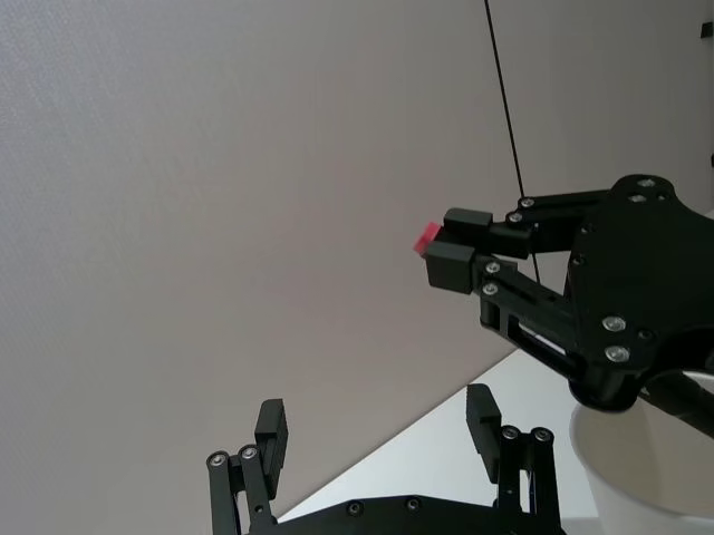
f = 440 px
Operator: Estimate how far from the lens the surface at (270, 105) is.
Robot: 31.6 cm.
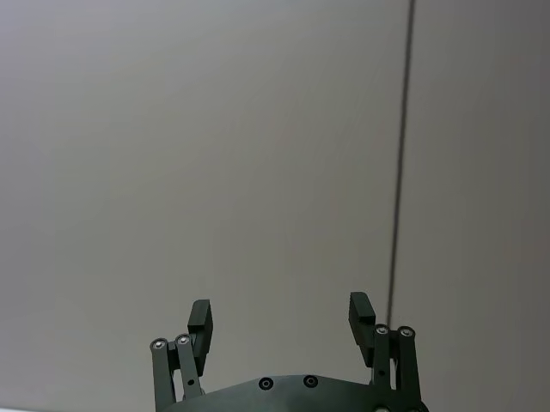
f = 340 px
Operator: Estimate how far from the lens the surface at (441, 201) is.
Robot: 35.6 cm.
